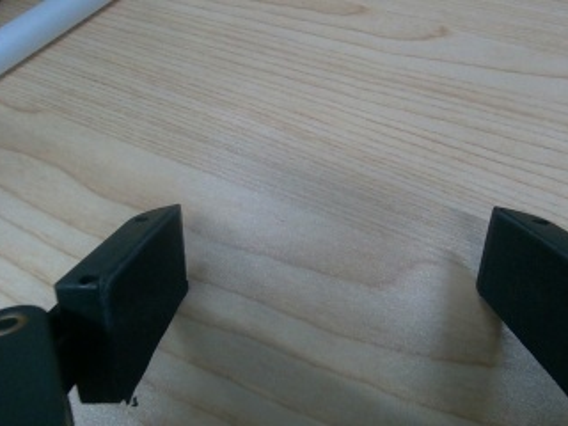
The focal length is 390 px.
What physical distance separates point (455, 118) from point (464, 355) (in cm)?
7.6

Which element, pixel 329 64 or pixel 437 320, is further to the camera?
pixel 329 64

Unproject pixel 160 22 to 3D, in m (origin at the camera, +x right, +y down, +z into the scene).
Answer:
(-0.049, -0.076, 0.154)

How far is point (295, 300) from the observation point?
0.100 metres

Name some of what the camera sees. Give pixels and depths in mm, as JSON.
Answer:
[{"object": "white stick", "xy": [4, 50], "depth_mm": 140}]

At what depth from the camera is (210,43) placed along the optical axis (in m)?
0.147

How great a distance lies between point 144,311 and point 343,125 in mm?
85

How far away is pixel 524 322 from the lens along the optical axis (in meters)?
0.075

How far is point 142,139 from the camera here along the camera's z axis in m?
0.126

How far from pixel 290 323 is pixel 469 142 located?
81mm

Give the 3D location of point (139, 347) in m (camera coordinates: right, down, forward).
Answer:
(-0.026, 0.024, 0.070)

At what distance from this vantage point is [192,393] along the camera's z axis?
9.0 centimetres

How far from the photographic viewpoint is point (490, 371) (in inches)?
3.56

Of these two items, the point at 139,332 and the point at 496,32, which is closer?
the point at 139,332

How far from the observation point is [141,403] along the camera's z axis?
90 mm

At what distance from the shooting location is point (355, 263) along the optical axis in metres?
0.104

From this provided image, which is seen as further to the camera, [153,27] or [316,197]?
[153,27]

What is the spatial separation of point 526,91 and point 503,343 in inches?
3.52
